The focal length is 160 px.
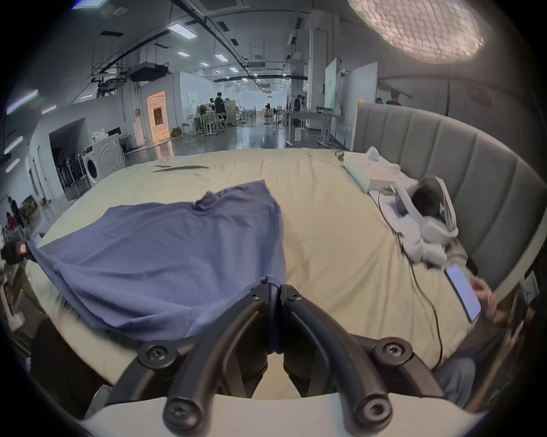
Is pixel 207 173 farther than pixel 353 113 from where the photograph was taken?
No

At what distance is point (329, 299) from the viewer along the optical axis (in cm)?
22.0

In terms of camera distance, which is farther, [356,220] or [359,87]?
[359,87]

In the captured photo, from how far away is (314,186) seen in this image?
0.52 meters

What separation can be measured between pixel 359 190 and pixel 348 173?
15.9 centimetres

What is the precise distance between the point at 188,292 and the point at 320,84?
20.277 ft

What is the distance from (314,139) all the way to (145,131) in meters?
6.96

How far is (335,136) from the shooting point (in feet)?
11.92

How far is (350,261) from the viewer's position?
27.8 cm

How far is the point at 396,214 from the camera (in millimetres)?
391

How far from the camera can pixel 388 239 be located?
0.32 metres

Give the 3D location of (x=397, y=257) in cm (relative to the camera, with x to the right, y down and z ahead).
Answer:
(26.5, 8.2, 27.6)

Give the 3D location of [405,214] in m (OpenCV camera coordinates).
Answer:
(0.386, -0.011, 0.372)

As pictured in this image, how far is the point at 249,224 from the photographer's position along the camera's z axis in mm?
333

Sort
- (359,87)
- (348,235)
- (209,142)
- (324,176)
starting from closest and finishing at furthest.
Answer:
(348,235)
(324,176)
(359,87)
(209,142)

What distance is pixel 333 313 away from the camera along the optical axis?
201 mm

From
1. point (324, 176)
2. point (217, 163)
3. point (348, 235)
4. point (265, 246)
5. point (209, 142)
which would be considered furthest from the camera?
point (209, 142)

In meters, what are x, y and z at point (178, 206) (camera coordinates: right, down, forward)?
(-0.258, -0.034, 0.394)

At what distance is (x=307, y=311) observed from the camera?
7.0cm

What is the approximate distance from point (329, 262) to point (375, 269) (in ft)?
0.31

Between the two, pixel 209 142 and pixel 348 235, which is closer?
pixel 348 235

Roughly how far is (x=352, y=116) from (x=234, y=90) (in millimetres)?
5044

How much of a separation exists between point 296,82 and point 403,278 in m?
7.07
